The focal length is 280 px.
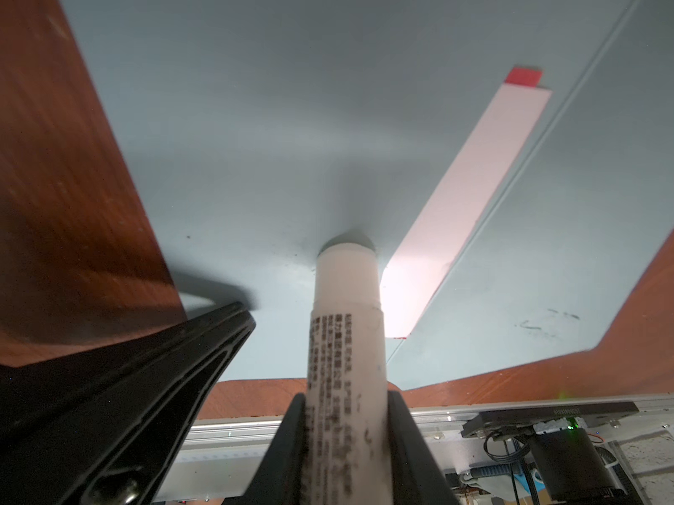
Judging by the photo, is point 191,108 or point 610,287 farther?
point 610,287

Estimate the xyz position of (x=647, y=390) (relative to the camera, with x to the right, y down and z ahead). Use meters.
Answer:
(0.330, 0.137, 0.293)

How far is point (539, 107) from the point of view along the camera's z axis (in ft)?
0.241

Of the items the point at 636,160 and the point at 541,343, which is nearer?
the point at 636,160

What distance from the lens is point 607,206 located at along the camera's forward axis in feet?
0.330

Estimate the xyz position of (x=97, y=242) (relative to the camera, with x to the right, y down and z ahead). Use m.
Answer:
(-0.081, -0.003, 0.099)

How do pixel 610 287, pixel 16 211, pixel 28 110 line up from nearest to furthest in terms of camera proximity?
pixel 28 110
pixel 16 211
pixel 610 287

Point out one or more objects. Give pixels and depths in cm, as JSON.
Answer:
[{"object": "white glue stick", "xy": [348, 327], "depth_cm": 8.9}, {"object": "letter", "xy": [474, 197], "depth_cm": 9.4}]

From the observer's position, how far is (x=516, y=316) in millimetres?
155

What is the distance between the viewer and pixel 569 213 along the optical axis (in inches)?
4.01

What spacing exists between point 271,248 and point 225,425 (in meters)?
0.238

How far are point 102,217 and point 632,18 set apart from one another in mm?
149

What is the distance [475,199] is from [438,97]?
3.8 cm

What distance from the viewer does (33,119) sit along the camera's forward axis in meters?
0.070

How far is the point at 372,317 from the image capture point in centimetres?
9.3

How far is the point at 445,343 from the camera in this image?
0.174 meters

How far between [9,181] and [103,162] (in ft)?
0.093

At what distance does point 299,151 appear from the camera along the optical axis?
79mm
